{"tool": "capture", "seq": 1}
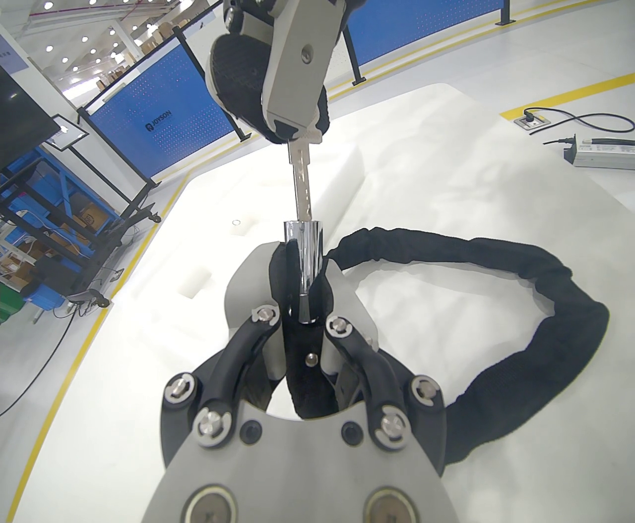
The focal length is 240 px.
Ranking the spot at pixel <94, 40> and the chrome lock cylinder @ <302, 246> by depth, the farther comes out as the spot at pixel <94, 40>.
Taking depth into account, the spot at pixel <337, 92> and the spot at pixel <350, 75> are 21 centimetres apart.
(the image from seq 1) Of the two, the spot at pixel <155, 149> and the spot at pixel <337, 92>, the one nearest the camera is the spot at pixel <337, 92>.
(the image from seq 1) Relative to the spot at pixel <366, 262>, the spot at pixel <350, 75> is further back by 215 centimetres.
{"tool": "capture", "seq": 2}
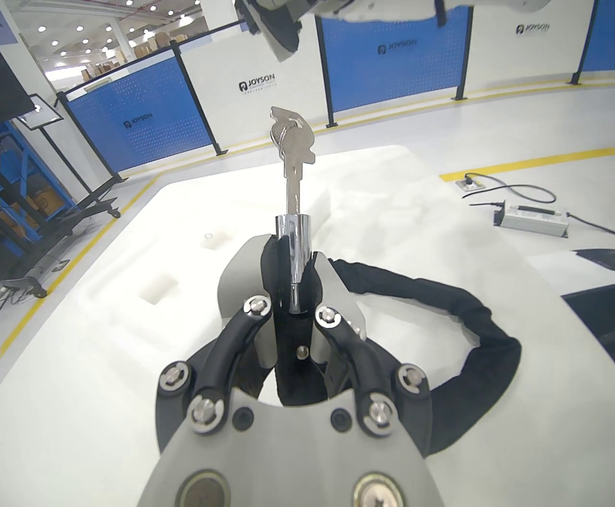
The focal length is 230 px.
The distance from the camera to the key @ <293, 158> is 11 centimetres.
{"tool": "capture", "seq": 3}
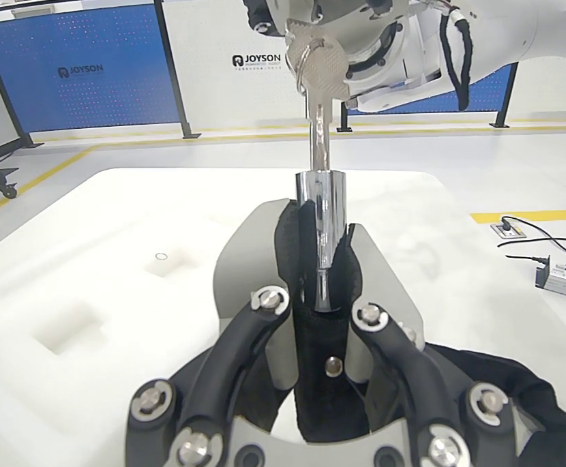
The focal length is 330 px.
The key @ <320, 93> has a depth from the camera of 12 centimetres.
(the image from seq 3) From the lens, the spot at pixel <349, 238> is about 12 centimetres away.
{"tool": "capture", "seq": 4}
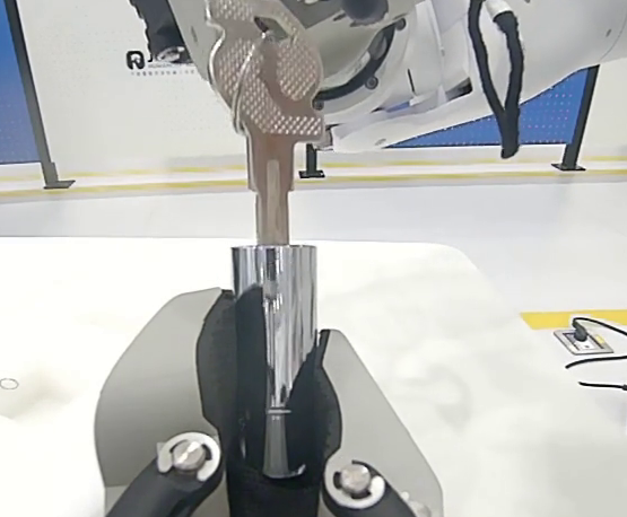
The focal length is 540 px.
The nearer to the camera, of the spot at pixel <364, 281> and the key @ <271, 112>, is the key @ <271, 112>.
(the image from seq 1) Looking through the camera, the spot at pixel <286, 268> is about 12 centimetres away.
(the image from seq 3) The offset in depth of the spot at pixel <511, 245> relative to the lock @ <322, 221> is 118 centimetres.
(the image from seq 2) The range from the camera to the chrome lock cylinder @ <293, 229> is 11 centimetres.
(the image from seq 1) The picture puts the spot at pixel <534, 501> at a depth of 10 centimetres.
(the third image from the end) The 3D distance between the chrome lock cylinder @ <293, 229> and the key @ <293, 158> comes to 3 centimetres.
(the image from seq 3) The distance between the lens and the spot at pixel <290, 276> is 11 centimetres.
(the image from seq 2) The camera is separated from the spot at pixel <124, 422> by 18 centimetres.
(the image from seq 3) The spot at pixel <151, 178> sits 57 centimetres from the camera.
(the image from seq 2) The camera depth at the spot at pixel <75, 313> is 29 centimetres.
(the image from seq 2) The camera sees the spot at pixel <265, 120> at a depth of 267 centimetres.
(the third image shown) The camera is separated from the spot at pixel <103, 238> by 34 centimetres.
